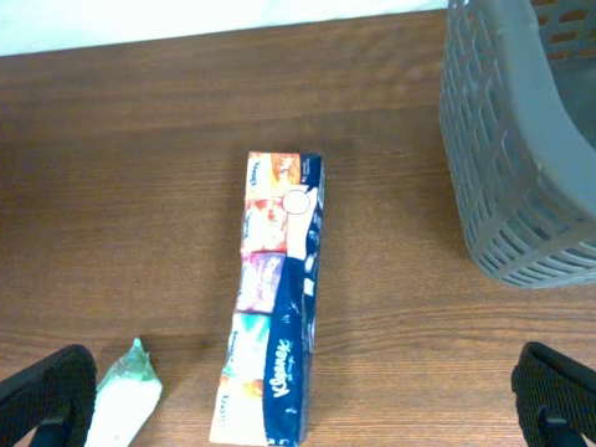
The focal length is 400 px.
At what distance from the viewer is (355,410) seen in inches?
14.47

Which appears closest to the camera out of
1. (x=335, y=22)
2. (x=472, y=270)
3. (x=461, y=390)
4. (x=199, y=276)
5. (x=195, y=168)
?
(x=461, y=390)

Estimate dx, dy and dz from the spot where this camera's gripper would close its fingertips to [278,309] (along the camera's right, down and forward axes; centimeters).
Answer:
(-2.1, 4.0, 25.3)

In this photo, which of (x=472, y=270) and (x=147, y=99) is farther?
(x=147, y=99)

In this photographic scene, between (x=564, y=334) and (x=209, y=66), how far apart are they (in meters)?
0.51

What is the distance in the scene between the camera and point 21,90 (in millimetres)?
580

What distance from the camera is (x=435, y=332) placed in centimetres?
37.8

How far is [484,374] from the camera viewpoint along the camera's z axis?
1.175 feet

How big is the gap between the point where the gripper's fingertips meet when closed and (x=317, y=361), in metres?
0.31

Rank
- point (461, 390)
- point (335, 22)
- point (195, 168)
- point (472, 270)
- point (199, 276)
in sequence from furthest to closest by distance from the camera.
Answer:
point (335, 22), point (195, 168), point (199, 276), point (472, 270), point (461, 390)

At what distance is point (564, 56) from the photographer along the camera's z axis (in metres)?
0.41

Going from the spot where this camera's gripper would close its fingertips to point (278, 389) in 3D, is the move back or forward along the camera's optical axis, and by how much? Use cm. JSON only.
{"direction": "forward", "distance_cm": 23.4}

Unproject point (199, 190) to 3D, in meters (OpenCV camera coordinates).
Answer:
(-0.114, -0.038, 0.476)

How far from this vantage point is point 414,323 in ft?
1.26

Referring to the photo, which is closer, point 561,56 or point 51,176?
point 561,56

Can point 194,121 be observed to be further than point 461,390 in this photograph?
Yes

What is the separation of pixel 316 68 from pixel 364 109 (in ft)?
0.29

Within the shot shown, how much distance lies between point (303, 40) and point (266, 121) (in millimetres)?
129

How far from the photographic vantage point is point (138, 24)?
55.2 cm

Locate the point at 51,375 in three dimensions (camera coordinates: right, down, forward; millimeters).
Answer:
(-45, 28, 75)

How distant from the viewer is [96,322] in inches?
17.35

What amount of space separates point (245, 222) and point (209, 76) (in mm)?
249

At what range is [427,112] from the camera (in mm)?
461

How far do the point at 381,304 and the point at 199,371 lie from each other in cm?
19.3

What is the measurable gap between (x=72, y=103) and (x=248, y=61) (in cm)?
24.4

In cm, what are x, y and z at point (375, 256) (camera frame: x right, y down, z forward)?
(8.1, 3.4, 41.4)

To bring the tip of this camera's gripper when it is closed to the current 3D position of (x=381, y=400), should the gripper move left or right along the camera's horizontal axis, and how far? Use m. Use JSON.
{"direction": "right", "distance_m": 0.073}
